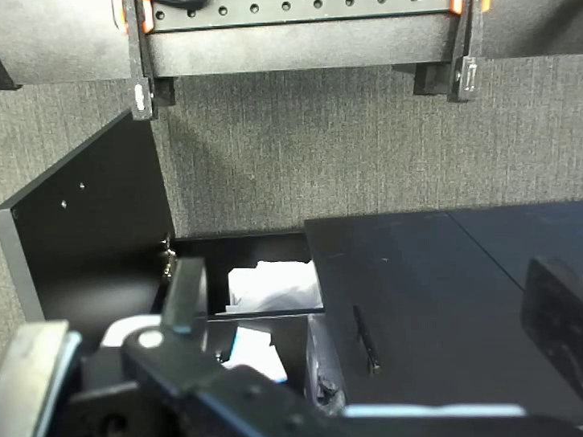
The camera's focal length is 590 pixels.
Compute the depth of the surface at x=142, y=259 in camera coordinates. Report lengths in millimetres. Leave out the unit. 1049
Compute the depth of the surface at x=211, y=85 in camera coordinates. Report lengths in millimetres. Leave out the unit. 1358
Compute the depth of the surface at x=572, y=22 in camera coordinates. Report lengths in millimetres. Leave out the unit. 512
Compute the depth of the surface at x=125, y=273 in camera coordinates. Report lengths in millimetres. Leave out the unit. 924
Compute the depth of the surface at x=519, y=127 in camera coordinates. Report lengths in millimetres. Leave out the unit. 1418
